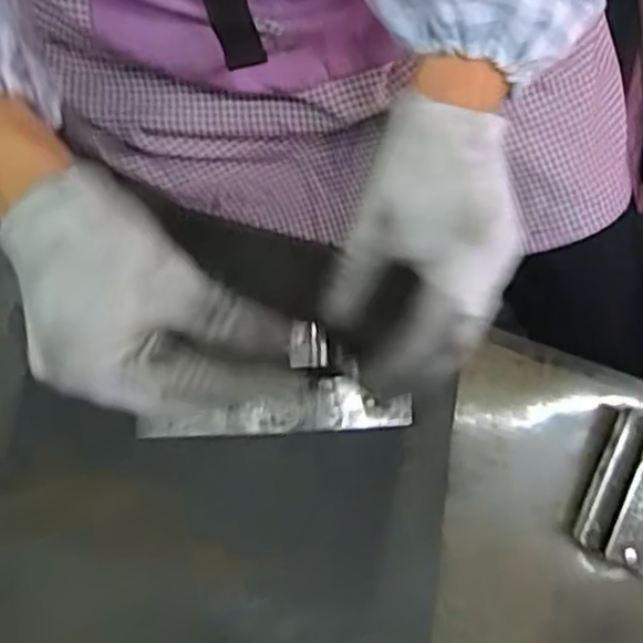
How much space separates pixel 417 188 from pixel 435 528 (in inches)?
7.55

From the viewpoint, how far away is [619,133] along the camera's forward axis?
0.536 meters

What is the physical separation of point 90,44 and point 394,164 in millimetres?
262

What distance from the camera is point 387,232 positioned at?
13.10 inches

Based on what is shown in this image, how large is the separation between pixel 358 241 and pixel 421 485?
0.149 metres

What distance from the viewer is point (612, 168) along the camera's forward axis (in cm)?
53.5

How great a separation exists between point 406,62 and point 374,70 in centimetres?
2.2

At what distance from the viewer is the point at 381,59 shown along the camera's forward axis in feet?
1.564

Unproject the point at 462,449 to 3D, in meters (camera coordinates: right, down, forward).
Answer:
(0.078, 0.066, 0.422)

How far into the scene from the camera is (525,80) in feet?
1.113

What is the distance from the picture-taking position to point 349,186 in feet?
1.997

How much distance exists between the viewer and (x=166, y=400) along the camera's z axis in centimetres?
33.6

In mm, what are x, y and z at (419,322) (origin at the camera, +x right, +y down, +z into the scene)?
(45, -2, 335)

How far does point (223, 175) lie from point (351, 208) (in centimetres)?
10.7

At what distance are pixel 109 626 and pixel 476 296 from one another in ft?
0.840

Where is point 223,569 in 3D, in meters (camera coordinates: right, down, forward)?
(-0.046, 0.120, 0.424)

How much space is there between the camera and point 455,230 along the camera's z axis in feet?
1.033

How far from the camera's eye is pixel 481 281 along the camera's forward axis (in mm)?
327
